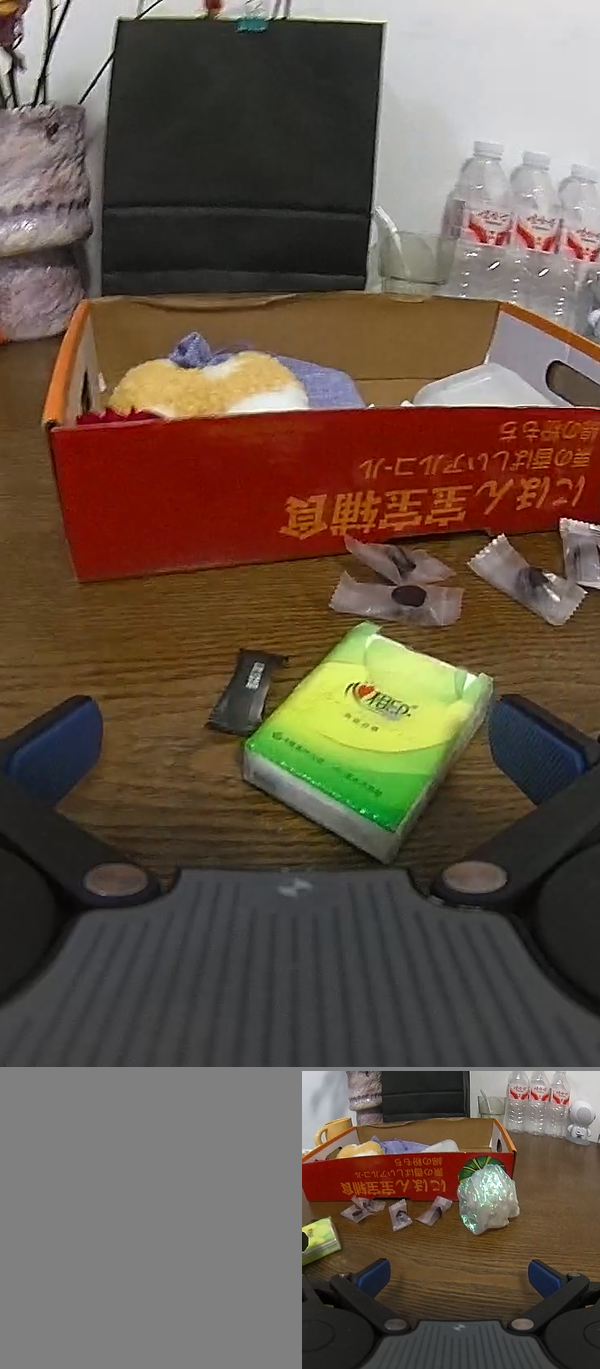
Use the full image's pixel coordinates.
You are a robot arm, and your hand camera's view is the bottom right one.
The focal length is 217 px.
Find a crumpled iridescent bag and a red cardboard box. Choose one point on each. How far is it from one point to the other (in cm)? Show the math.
Crumpled iridescent bag: pixel (487, 1199), depth ~ 20.7 cm
Red cardboard box: pixel (378, 1181), depth ~ 27.5 cm
Difference in the image plane ~ 13.8 cm
Depth difference = 27.5 - 20.7 = 6.8 cm
Total distance = sqrt(difference in the image plane**2 + depth difference**2) = sqrt(13.8**2 + 6.8**2) = 15.4 cm
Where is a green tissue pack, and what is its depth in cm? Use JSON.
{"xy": [316, 1242], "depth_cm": 19.3}
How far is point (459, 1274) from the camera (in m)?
0.191
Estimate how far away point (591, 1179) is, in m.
0.360
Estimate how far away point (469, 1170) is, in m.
0.262
